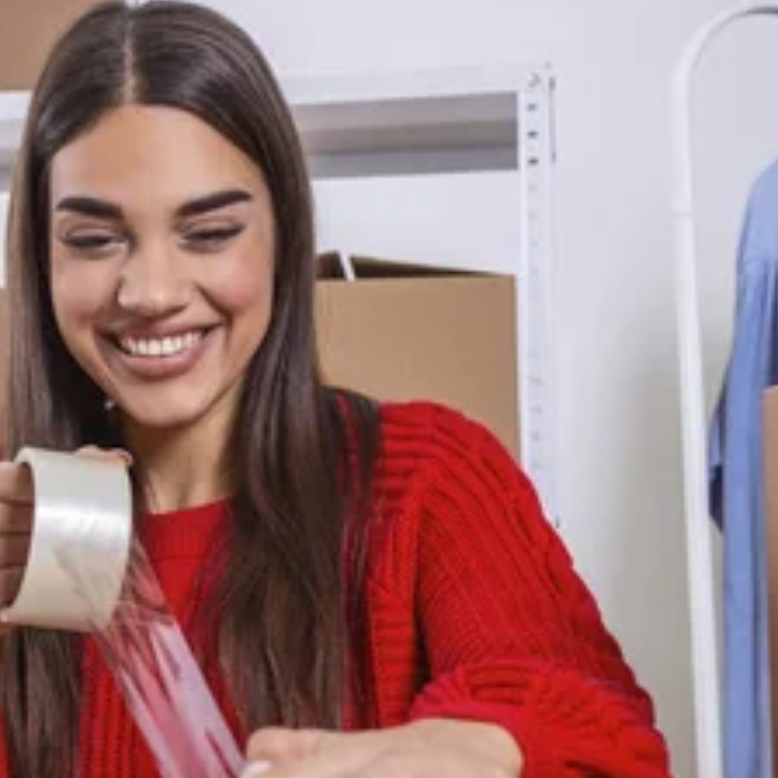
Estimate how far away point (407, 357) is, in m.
1.706
